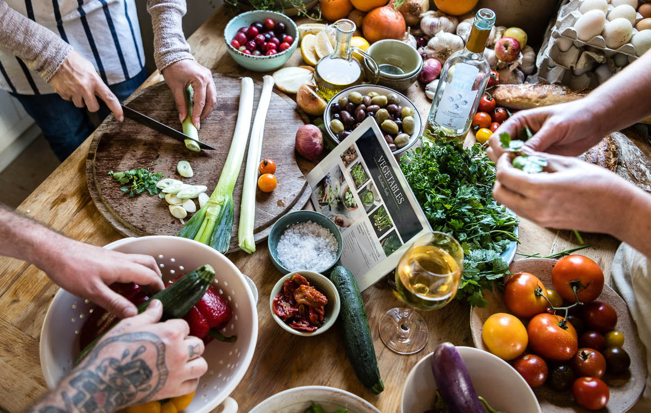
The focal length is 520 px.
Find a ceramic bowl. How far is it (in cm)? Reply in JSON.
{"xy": [380, 91], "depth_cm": 109.5}
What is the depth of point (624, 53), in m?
1.067
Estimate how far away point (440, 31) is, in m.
1.247
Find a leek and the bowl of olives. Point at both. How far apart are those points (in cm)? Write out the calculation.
Leek: pixel (253, 170), depth ~ 100.7 cm
Bowl of olives: pixel (375, 108), depth ~ 105.2 cm
Offset in the image plane ~ 27.1 cm
Depth offset = 105.2 - 100.7 = 4.5 cm
Straight-line distance = sqrt(offset in the image plane**2 + depth offset**2) = sqrt(27.1**2 + 4.5**2) = 27.5 cm
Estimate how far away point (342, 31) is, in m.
1.077
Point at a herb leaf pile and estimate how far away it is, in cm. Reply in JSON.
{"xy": [463, 210], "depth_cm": 88.2}
